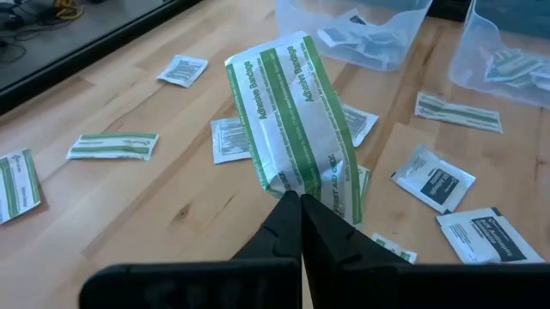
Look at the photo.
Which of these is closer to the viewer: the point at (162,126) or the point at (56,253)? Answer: The point at (56,253)
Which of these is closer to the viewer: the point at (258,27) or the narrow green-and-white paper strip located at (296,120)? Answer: The narrow green-and-white paper strip located at (296,120)
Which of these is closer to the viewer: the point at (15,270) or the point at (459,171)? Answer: The point at (15,270)
